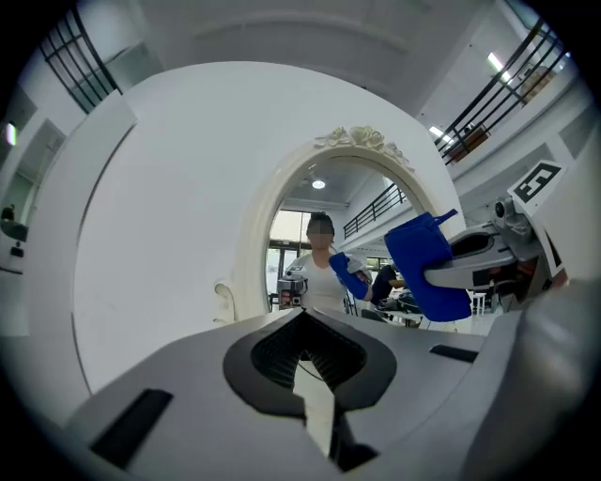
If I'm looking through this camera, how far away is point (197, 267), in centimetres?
~22.4 centimetres
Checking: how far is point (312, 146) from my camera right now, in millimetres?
~301 millimetres
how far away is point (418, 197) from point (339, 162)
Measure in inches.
~10.0 inches
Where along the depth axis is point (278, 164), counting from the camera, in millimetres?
~286 millimetres
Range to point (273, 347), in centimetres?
~6.7 centimetres
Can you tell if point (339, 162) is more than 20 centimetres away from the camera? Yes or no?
yes
